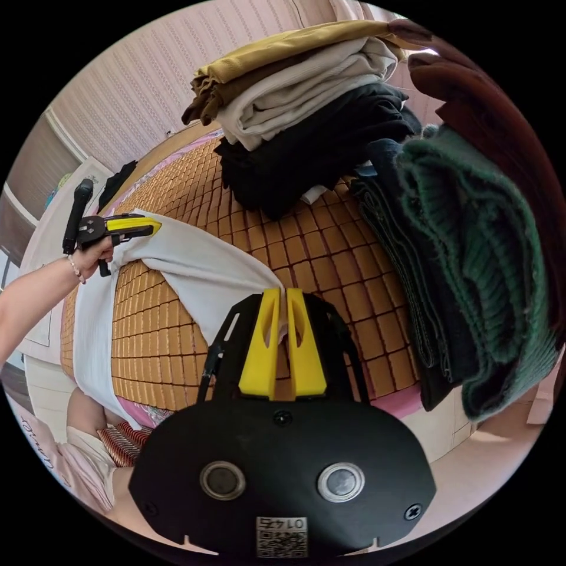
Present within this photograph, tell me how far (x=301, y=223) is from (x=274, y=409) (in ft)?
0.592

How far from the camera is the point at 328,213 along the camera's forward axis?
179 mm

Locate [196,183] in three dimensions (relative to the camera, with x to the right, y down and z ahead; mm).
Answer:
(-194, -232, 288)

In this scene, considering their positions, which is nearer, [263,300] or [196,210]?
[263,300]

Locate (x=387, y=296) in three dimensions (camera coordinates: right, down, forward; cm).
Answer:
(9.5, 0.7, 13.4)

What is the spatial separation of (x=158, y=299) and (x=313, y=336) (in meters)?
0.222

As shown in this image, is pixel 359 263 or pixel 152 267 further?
pixel 152 267

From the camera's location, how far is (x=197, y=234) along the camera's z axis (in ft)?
0.681

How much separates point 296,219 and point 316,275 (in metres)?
0.077

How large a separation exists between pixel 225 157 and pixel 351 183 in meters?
0.181

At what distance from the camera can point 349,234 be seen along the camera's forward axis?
162mm

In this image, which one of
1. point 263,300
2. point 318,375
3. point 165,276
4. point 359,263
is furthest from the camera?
point 165,276

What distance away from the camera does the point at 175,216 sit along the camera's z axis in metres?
0.260

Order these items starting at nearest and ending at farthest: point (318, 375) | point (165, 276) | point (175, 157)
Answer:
1. point (318, 375)
2. point (165, 276)
3. point (175, 157)

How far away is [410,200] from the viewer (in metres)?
0.069

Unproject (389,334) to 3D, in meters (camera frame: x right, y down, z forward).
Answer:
(0.091, 0.039, 0.123)

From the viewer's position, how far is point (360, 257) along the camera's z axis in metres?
0.152

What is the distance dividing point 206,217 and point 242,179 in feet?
0.303

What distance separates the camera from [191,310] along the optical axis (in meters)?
0.171

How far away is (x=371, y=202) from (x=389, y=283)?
77 millimetres

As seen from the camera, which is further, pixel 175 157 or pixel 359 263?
pixel 175 157

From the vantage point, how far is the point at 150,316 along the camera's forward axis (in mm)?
187

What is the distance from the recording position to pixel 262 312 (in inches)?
3.67
